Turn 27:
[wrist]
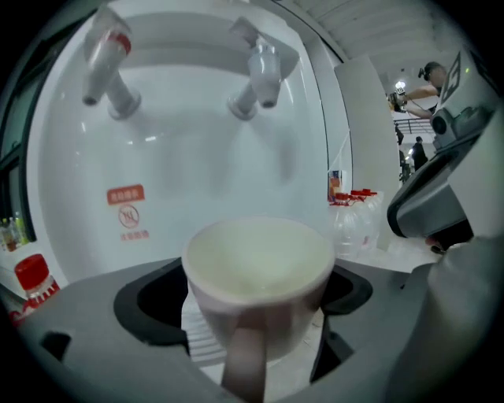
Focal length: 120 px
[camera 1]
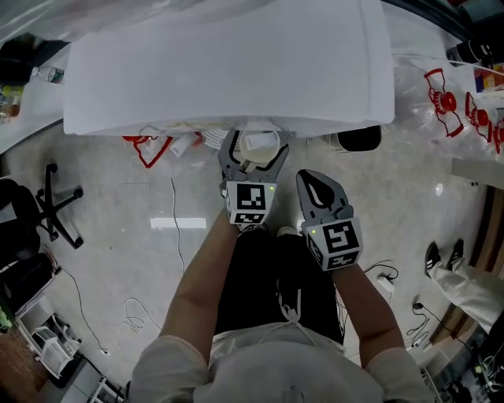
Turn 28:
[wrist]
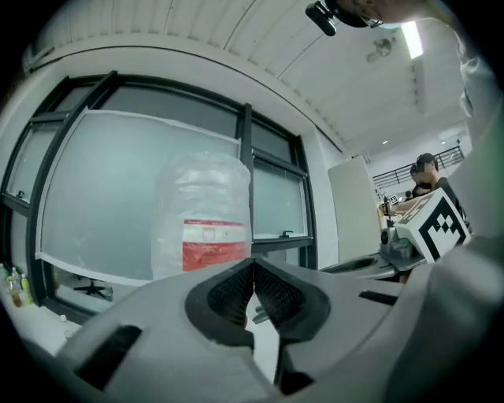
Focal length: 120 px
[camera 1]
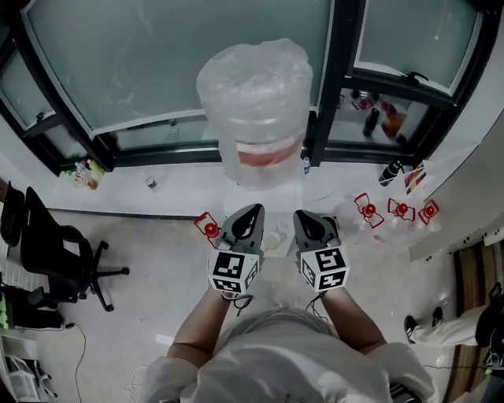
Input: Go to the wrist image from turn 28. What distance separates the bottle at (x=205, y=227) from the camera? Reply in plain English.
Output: Relative to the camera, the bottle at (x=205, y=227) sits at a depth of 8.1 inches.
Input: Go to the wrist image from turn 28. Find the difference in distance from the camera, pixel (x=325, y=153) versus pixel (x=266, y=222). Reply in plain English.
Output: The distance from the camera to pixel (x=325, y=153) exceeds that to pixel (x=266, y=222) by 13.2 inches.
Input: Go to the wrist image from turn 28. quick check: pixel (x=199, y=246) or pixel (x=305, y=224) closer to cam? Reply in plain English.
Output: Of pixel (x=199, y=246) and pixel (x=305, y=224), the shallower in depth is pixel (x=199, y=246).
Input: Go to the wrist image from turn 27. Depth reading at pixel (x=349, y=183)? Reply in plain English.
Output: Pixel (x=349, y=183) appears at a camera distance of 35.3 inches.
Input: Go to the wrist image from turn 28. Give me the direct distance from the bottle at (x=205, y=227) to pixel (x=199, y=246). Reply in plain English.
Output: The segment joining the bottle at (x=205, y=227) and pixel (x=199, y=246) has a length of 1.4 inches.
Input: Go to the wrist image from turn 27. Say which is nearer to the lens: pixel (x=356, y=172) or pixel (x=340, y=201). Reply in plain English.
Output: Between pixel (x=356, y=172) and pixel (x=340, y=201), the one closer to the camera is pixel (x=340, y=201).
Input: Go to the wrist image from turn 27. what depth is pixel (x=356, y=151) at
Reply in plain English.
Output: Pixel (x=356, y=151) sits 32.6 inches from the camera.
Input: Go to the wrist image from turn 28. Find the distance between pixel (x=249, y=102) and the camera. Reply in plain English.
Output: The image puts pixel (x=249, y=102) at a depth of 45.8 inches.
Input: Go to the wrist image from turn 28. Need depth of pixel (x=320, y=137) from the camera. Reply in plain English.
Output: Pixel (x=320, y=137) is at a depth of 58.8 inches.
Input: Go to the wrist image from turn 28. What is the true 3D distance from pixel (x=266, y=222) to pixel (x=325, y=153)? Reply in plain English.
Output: The 3D distance between pixel (x=266, y=222) and pixel (x=325, y=153) comes to 48.1 inches.
